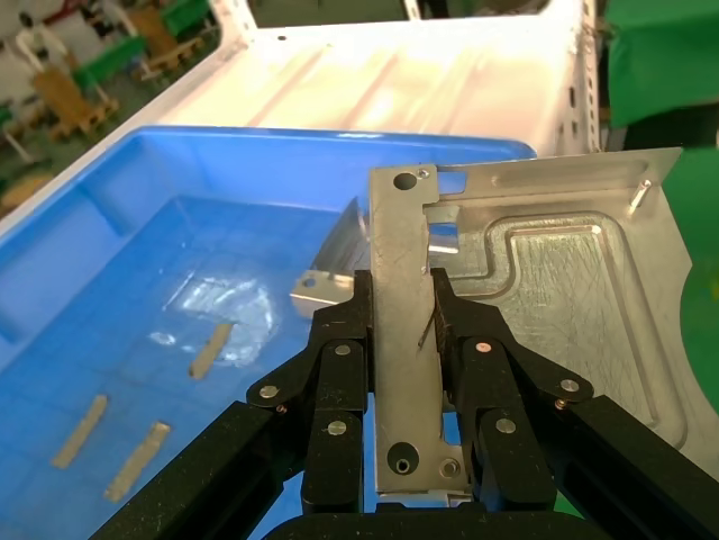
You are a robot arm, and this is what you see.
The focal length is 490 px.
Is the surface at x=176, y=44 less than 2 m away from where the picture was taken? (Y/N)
N
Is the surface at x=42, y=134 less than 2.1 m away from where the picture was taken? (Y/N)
N
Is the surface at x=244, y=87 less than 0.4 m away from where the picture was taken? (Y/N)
N
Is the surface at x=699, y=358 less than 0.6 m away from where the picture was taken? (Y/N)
Y
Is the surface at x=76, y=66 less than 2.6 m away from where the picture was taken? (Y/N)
N
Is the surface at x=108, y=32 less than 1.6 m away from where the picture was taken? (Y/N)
N
